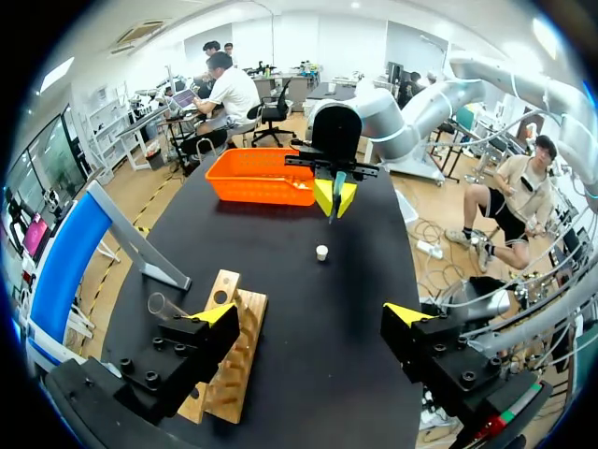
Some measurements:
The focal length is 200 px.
[INFO] nearest pick (the spot at pixel column 339, row 332, the spot at pixel column 350, row 71): spot at pixel column 339, row 332
[INFO] depth difference (the spot at pixel column 181, row 206 farther than the spot at pixel column 249, row 276) (centimeters): 12.6
[INFO] front-most of the spot at pixel column 336, row 201, the spot at pixel column 390, row 196: spot at pixel column 336, row 201
[INFO] the spot at pixel column 377, row 225 camera depth (centimeters): 46.3
[INFO] true distance the spot at pixel column 336, row 201 to the spot at pixel column 390, row 196 (centimeters): 39.4
